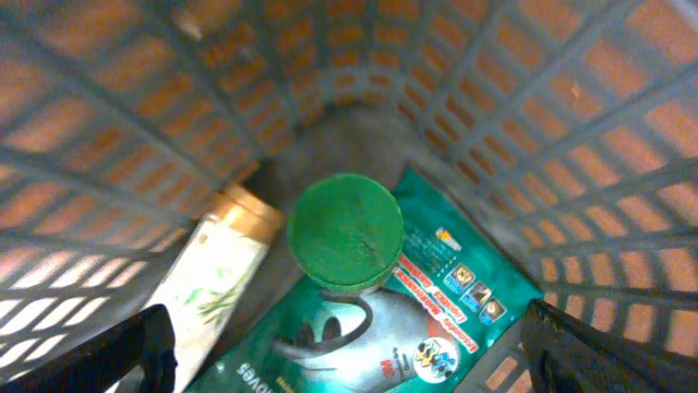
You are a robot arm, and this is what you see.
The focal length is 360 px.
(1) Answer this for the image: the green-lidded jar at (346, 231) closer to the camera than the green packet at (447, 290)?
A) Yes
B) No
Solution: A
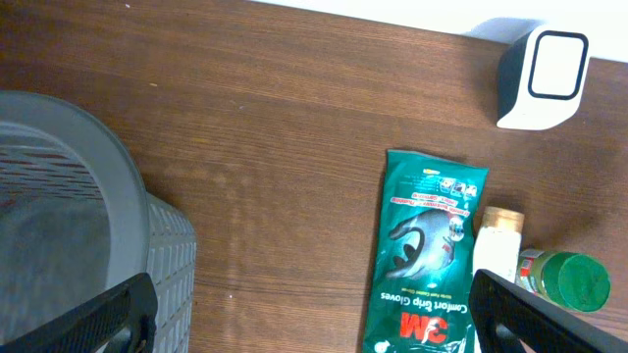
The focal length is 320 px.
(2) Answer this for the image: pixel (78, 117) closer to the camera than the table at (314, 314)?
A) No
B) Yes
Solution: B
